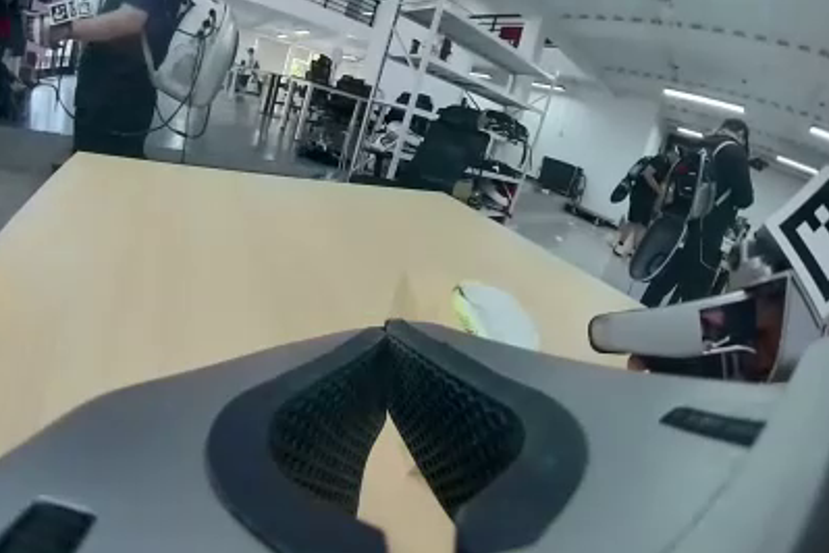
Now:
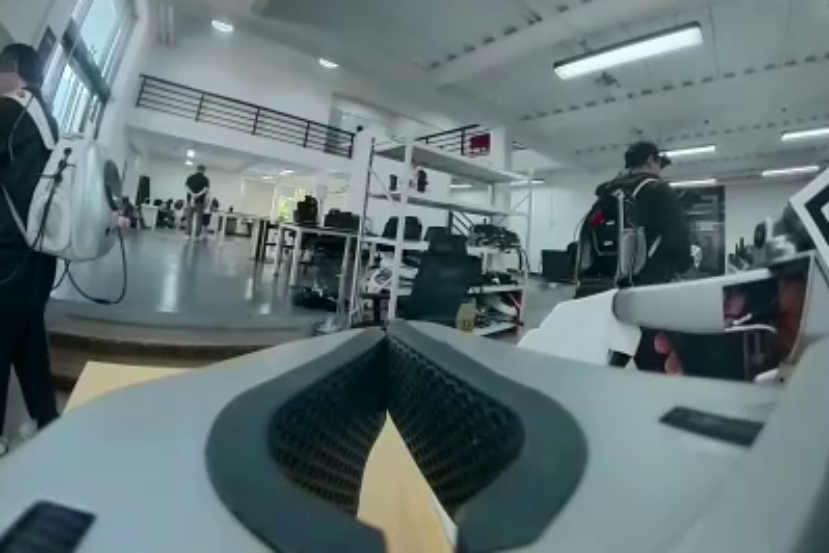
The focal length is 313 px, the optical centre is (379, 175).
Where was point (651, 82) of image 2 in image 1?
[704, 16]
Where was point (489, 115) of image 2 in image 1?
[528, 3]
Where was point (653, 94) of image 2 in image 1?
[701, 31]
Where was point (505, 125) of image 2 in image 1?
[543, 18]
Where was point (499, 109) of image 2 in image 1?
out of view
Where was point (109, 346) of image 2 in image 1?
hidden
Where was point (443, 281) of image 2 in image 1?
[445, 153]
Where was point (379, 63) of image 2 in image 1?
out of view
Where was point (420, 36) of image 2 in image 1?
out of view
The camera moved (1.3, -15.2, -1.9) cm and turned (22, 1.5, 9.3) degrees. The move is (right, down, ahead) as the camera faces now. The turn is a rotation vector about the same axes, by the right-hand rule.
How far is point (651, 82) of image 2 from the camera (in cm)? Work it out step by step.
In image 1: (704, 16)
Lens distortion: too large to triangulate
Depth by eye ≈ 264.7 cm
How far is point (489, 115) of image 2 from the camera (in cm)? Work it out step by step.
In image 1: (528, 3)
Lens distortion: too large to triangulate
Depth by eye ≈ 380.8 cm
